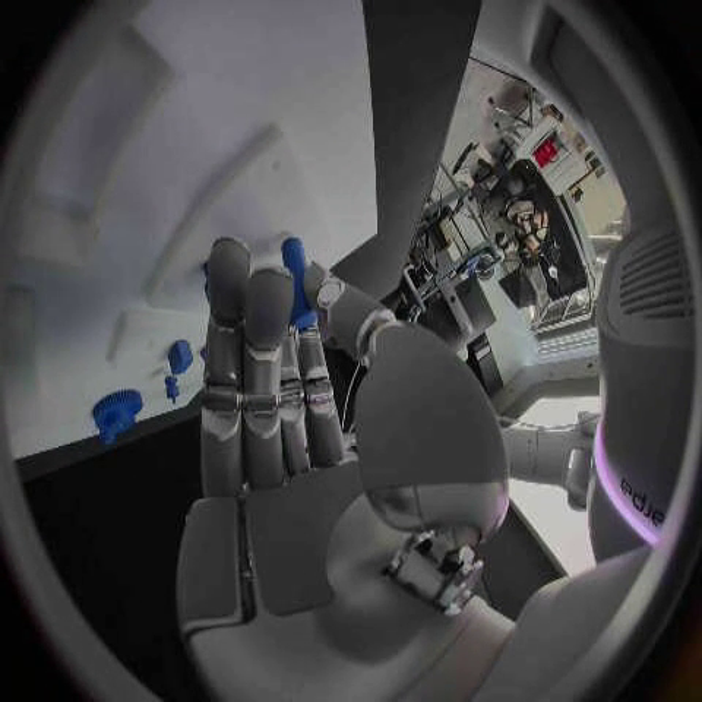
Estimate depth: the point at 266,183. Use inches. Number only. 3.6
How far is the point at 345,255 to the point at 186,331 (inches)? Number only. 7.3
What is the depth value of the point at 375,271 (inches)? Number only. 14.3
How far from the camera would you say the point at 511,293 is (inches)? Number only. 93.1
